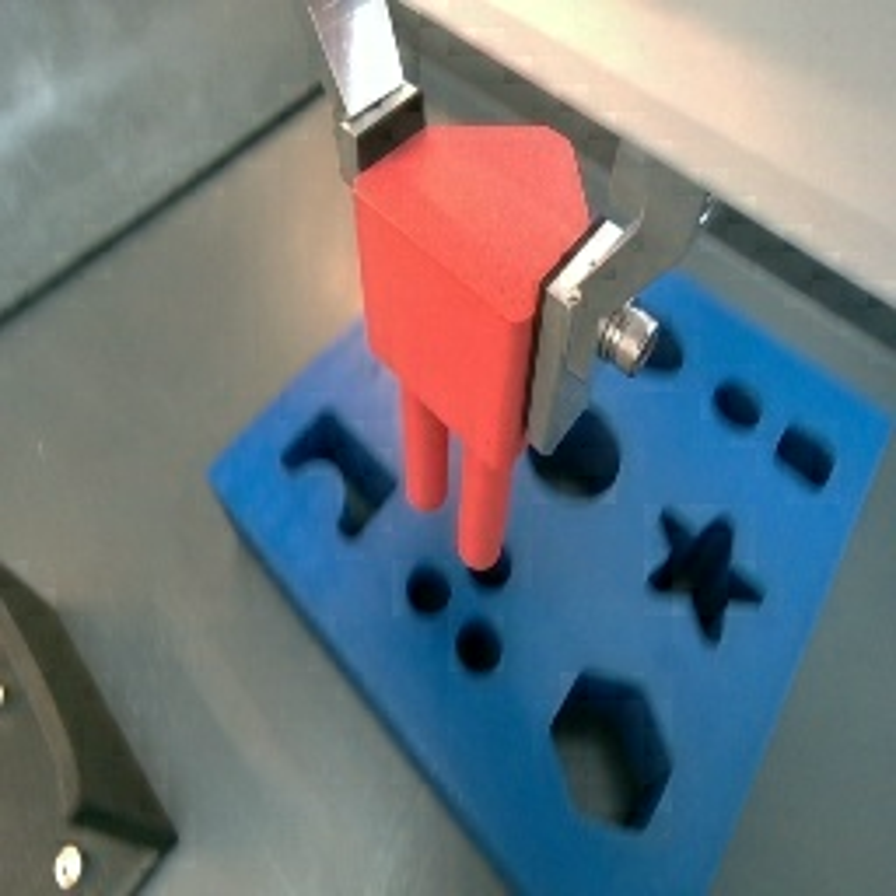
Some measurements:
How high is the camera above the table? Roughly 10.1 inches.
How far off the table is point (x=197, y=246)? Roughly 0.0 inches.
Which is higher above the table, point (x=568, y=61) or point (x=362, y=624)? Point (x=568, y=61).
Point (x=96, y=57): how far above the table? Roughly 2.4 inches.
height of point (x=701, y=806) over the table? Roughly 1.9 inches.
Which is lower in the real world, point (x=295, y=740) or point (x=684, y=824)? Point (x=295, y=740).
